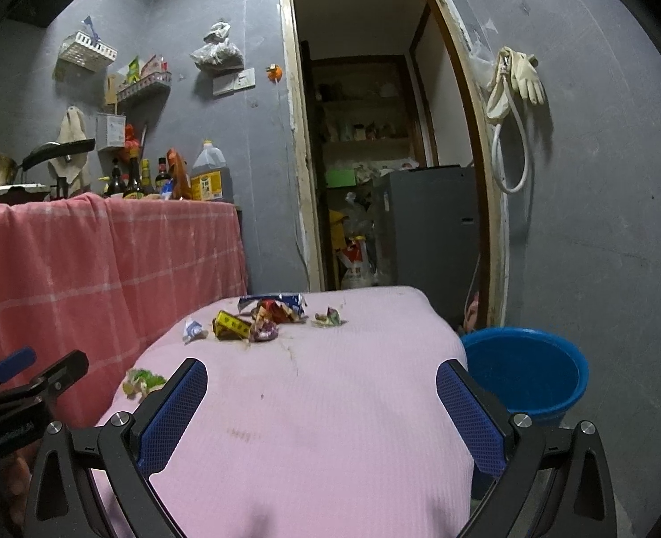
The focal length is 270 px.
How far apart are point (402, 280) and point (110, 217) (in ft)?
3.982

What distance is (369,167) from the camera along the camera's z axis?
2.085 metres

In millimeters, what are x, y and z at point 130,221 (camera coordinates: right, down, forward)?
(-333, -84, 364)

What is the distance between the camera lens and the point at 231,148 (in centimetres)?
87.5

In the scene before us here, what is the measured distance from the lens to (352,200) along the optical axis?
1.879 metres

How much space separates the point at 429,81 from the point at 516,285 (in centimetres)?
159.5

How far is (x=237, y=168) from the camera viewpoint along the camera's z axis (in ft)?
2.918

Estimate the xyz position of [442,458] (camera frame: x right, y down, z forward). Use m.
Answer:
(0.088, 0.143, 0.159)

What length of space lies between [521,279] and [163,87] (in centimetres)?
165.1

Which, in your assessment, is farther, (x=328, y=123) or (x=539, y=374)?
(x=328, y=123)

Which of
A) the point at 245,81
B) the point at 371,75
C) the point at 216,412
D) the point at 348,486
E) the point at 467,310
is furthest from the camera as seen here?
the point at 371,75

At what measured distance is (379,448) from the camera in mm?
169

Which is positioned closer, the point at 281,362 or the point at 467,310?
the point at 281,362

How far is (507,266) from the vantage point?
89.9cm

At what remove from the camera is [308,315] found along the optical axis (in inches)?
17.92

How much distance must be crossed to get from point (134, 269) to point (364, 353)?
389 millimetres

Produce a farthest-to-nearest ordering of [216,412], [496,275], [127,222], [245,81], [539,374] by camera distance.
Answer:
[496,275]
[245,81]
[539,374]
[127,222]
[216,412]

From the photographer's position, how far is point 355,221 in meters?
1.917

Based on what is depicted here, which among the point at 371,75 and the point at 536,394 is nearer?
the point at 536,394

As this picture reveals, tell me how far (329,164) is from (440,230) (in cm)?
117.3

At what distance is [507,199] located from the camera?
855 mm

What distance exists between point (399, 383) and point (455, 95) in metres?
1.688

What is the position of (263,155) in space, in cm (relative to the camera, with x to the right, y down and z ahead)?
(-22.8, -40.0, 88.1)
